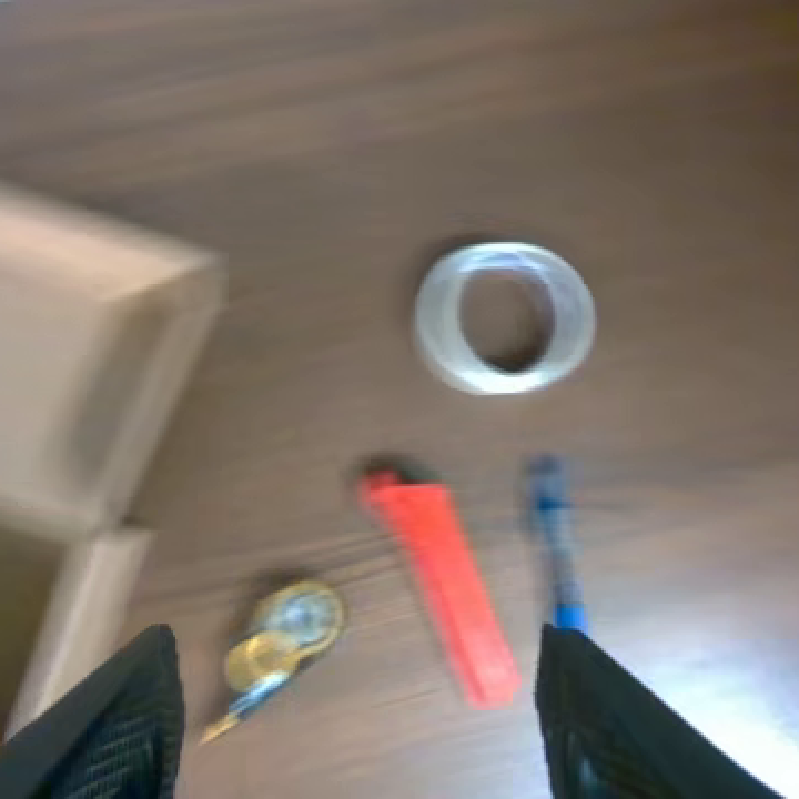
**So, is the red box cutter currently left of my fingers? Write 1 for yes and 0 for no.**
0

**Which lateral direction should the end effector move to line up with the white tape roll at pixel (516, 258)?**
Right

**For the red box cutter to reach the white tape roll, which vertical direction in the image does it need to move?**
Up

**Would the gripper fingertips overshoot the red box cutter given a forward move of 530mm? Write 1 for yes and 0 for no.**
1

